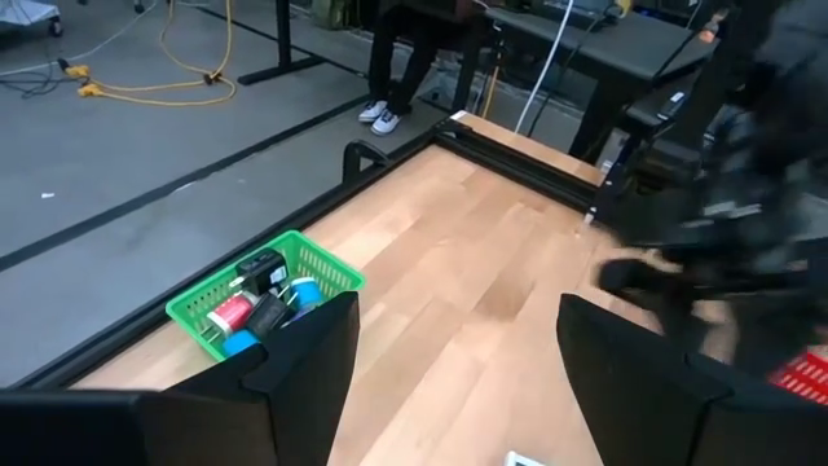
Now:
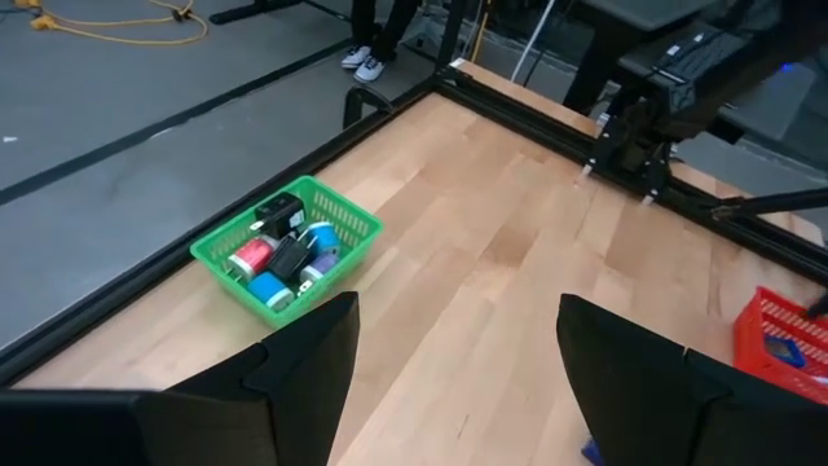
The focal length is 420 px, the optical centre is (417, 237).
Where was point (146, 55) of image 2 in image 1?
[177, 114]
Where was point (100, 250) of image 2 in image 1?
[118, 300]
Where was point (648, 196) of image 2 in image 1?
[653, 245]
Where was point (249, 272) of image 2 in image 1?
[226, 330]
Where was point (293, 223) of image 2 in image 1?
[274, 279]
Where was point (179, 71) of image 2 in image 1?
[206, 129]
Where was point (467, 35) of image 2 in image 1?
[480, 87]
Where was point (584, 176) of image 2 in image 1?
[585, 225]
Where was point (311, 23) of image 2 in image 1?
[332, 81]
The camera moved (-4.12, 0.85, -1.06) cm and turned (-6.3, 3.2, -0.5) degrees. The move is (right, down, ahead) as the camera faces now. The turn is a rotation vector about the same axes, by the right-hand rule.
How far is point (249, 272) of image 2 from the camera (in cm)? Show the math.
In image 1: (226, 330)
Lens distortion: small
With the camera's turn undone = (226, 330) rotated by (6.3, -3.2, 0.5) degrees = (200, 283)
Parallax in x = 200 - 249 = -49 px
Pixels from centre = 200 - 417 = -217 px
Depth = (focal length × move right - pixels from centre × move ahead) / parallax = (420 × (-4.12) - (-217) × (-1.06)) / (-49) = (-1730.4 - 230.02) / (-49) = -1960.42 / (-49) = 40.0 cm
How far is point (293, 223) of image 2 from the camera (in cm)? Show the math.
In image 1: (274, 279)
Lens distortion: small
With the camera's turn undone = (274, 279) rotated by (6.3, -3.2, 0.5) degrees = (248, 232)
Parallax in x = 248 - 293 = -45 px
Pixels from centre = 248 - 417 = -169 px
Depth = (focal length × move right - pixels from centre × move ahead) / parallax = (420 × (-4.12) - (-169) × (-1.06)) / (-45) = (-1730.4 - 179.14) / (-45) = -1909.54 / (-45) = 42.4 cm
